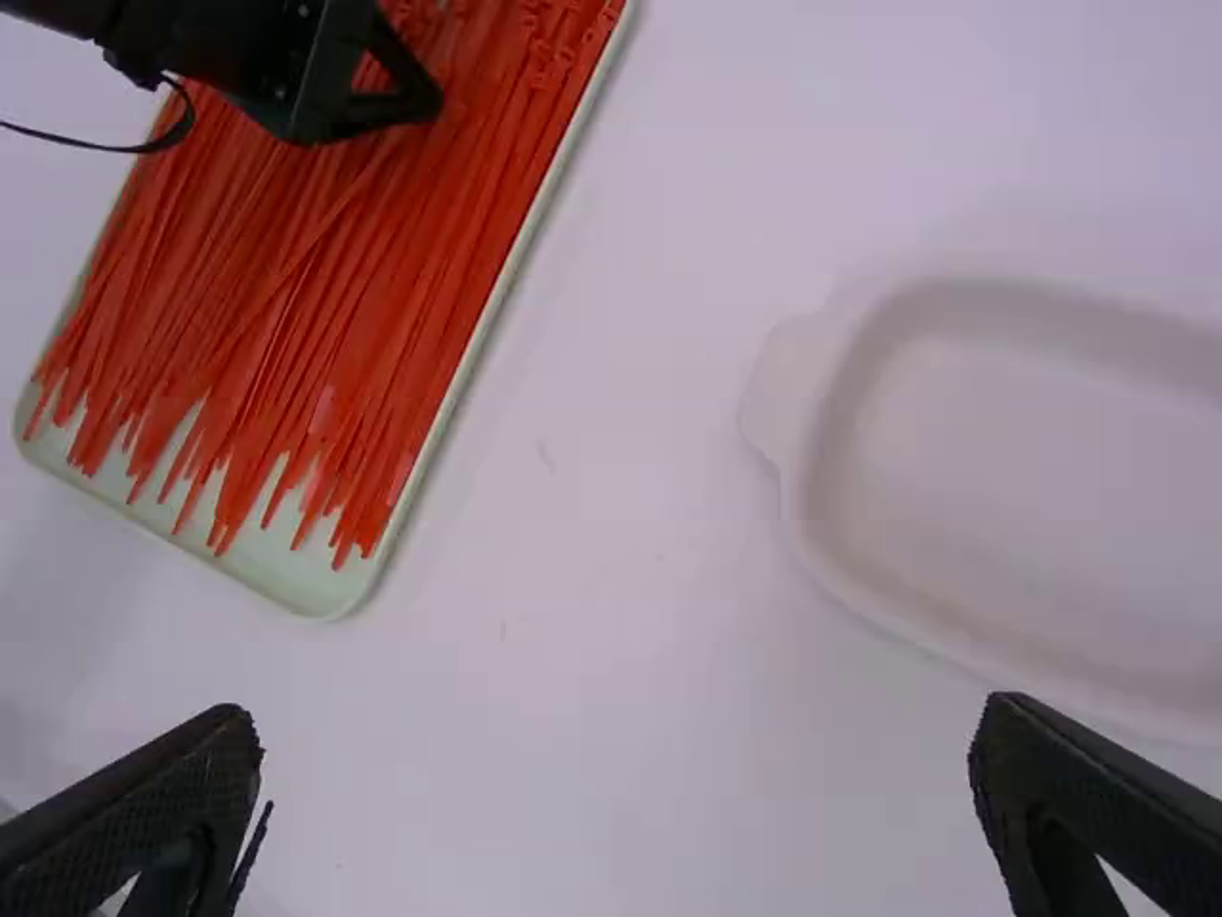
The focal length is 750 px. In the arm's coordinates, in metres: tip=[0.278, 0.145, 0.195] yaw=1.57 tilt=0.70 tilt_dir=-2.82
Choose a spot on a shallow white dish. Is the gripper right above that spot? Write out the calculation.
Shallow white dish: pixel (993, 480)
Going straight down, the gripper lands at: (763, 661)
Gap right in the image ≈ 0.096 m
Gap up in the image ≈ 0.071 m
Image right, in the arm's axes = (cos(yaw), sin(yaw)) = (cos(1.57), sin(1.57)) = (0.001, 1.000)
Image up, in the arm's axes = (-sin(yaw), cos(yaw)) = (-1.000, 0.001)
Move = gap right × image right + gap up × image up = 0.096 × (0.001, 1.000) + 0.071 × (-1.000, 0.001) = (-0.071, 0.096) m
Target = tip + move = (0.278, 0.145) + (-0.071, 0.096) = (0.207, 0.241) m
Distance to move = √((-0.071)² + 0.096²) = 0.119 m
Lined up (within 0.02 m)? 0.119 ≥ 0.02, so no
